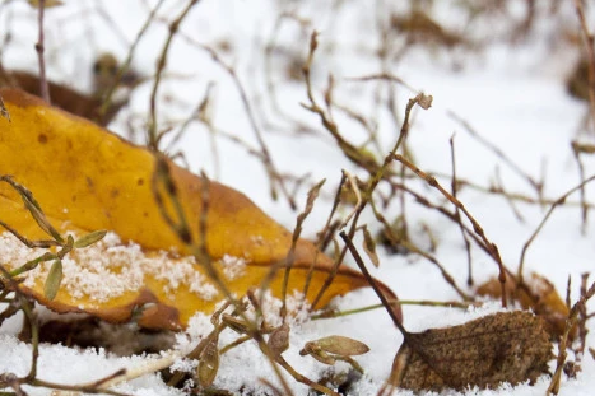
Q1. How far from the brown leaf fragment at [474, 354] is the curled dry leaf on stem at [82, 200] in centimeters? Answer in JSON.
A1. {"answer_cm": 6.0}

